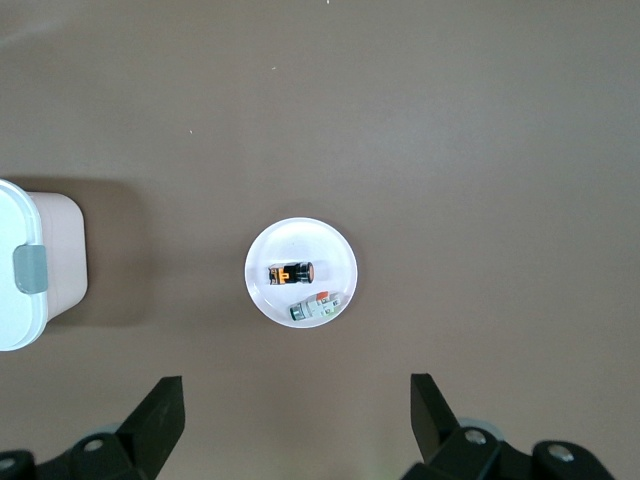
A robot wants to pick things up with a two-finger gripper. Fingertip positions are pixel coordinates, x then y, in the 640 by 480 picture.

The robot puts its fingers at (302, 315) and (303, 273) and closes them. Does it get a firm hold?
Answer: No

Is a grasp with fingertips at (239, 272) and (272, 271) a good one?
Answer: No

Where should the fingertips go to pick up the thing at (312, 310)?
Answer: [[301, 285], [305, 335]]

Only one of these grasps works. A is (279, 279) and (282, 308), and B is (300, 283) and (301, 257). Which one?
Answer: B

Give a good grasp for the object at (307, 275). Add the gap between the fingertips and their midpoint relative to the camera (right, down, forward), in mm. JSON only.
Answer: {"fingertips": [[291, 256], [293, 285]], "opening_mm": 49, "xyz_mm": [-49, 49, 641]}

